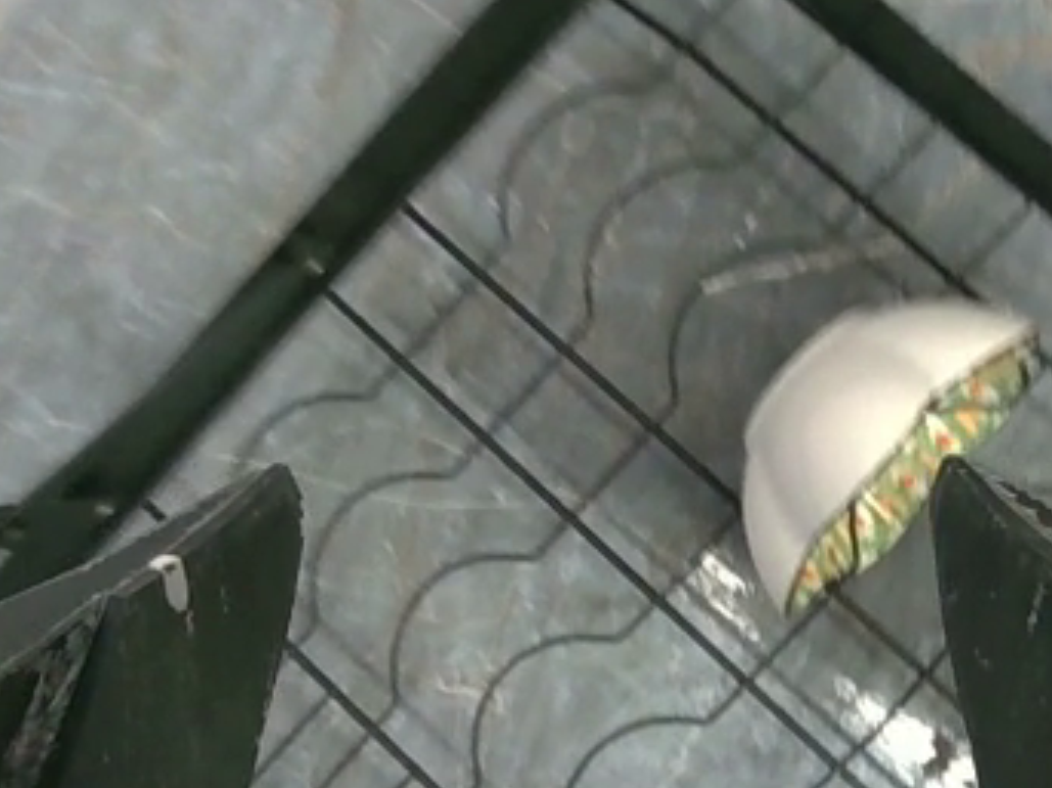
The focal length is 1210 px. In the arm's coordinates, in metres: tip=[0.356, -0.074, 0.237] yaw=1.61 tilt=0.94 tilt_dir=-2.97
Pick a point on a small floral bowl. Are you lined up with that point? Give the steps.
Small floral bowl: at (875, 446)
Going straight down, the gripper lands at: (739, 445)
Gap right in the picture ≈ 0.035 m
Gap up in the picture ≈ 0.001 m
Picture right, in the arm's axes = (cos(yaw), sin(yaw)) = (cos(1.61), sin(1.61)) = (-0.039, 0.999)
Picture up, in the arm's axes = (-sin(yaw), cos(yaw)) = (-0.999, -0.039)
Move = gap right × picture right + gap up × picture up = 0.035 × (-0.039, 0.999) + 0.001 × (-0.999, -0.039) = (-0.002, 0.035) m
New position = tip + move = (0.356, -0.074) + (-0.002, 0.035) = (0.354, -0.039) m
Distance to move = √((-0.002)² + 0.035²) = 0.035 m
Lined up (within 0.02 m)? 0.035 ≥ 0.02, so no
